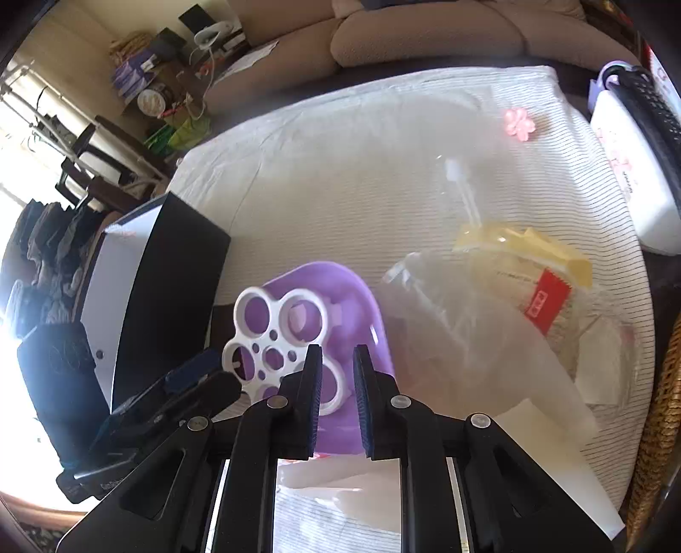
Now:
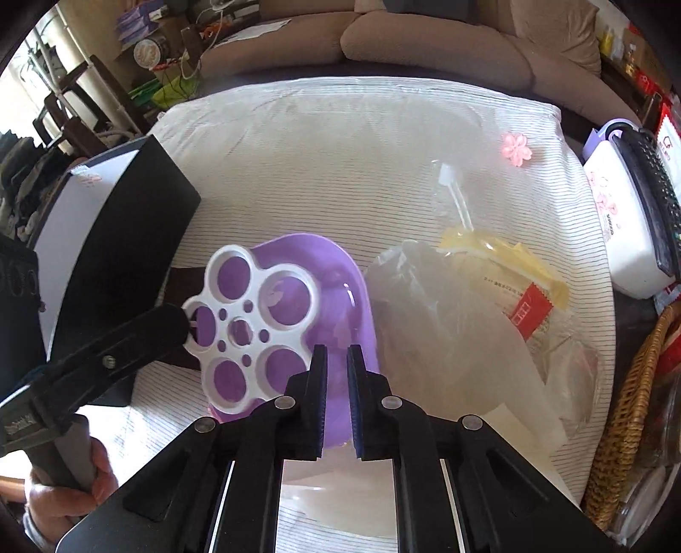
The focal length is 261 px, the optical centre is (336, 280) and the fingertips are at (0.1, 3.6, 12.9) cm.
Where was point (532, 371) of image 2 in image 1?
[554, 362]
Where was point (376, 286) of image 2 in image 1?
[388, 303]
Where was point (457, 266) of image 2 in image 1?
[471, 265]
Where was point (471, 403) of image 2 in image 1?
[496, 401]
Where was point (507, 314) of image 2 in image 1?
[522, 307]
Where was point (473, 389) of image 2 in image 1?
[495, 388]
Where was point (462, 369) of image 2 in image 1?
[481, 370]
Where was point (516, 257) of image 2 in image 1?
[529, 244]
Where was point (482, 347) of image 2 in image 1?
[496, 346]
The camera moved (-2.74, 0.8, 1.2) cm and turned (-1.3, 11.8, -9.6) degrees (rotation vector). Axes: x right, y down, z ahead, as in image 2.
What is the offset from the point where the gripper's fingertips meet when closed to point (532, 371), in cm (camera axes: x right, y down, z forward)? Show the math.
In image 1: (554, 362)
Lens distortion: noticeable, but triangulation still works here
Without the rotation = (554, 362) rotated by (1.3, -11.8, 9.6) degrees = (461, 372)
Disparity in x = 461 − 532 = -71 px
Pixels from centre = 461 − 336 = 125 px
Depth = (focal length × move right − pixels from centre × move ahead) ÷ disparity = (261 × (-2.74) − 125 × 1.2) ÷ (-71) = (-715.14 − 150) ÷ (-71) = -865.14 ÷ (-71) = 12.2 cm
Right of the camera ≈ 12.3 cm
Down from the camera ≈ 5.7 cm
Offset = (right, down, depth) − fingertips = (12.3, 5.7, 12.2) − (0.1, 3.6, 12.9) = (12.2, 2.1, -0.7) cm
Would the fingertips close on that exact spot? no
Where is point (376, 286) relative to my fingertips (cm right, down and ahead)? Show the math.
In image 1: (388, 303)
Lens distortion: small
Without the rotation = (388, 303) rotated by (1.3, -11.8, 9.6) degrees = (330, 300)
Disparity in x = 330 − 376 = -46 px
Pixels from centre = 330 − 336 = -6 px
Depth = (focal length × move right − pixels from centre × move ahead) ÷ disparity = (261 × (-2.74) − (-6) × 1.2) ÷ (-46) = (-715.14 − (-7.2)) ÷ (-46) = -707.94 ÷ (-46) = 15.4 cm
Right of the camera = (x − centre x) × depth ÷ focal length = (376 − 336) × 15.4 ÷ 261 = 2.4 cm
Down from the camera = (y − centre y) × depth ÷ focal length = (286 − 280) × 15.4 ÷ 261 = 0.4 cm
Offset = (right, down, depth) − fingertips = (2.4, 0.4, 15.4) − (0.1, 3.6, 12.9) = (2.3, -3.2, 2.5) cm
Would the fingertips close on that exact spot? no
